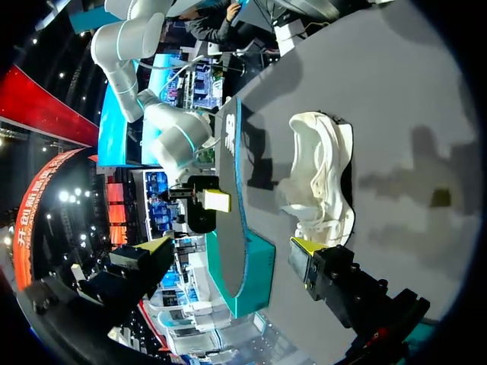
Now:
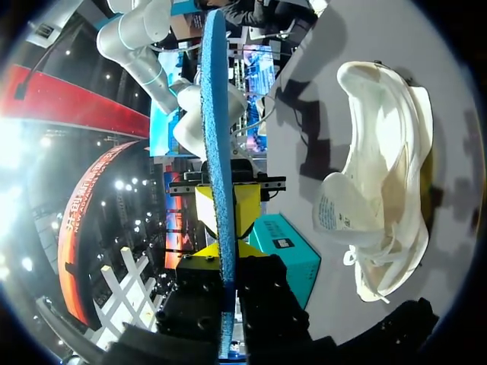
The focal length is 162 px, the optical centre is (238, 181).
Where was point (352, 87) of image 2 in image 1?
[297, 128]
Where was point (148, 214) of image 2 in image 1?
[93, 227]
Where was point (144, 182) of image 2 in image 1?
[86, 194]
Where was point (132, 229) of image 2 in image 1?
[78, 244]
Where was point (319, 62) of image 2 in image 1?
[273, 94]
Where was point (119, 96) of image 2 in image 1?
[68, 98]
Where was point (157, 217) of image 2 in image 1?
[100, 231]
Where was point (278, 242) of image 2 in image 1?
hidden
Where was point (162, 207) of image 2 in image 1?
[105, 221]
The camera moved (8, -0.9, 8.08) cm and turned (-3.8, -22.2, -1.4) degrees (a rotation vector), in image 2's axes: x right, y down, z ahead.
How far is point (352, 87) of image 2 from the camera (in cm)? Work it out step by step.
Match in image 1: (297, 128)
Lens distortion: too large to triangulate
Depth by eye ≈ 10.8 cm
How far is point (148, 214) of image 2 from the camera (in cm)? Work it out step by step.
Match in image 1: (93, 227)
Lens distortion: too large to triangulate
Depth by eye ≈ 559.7 cm
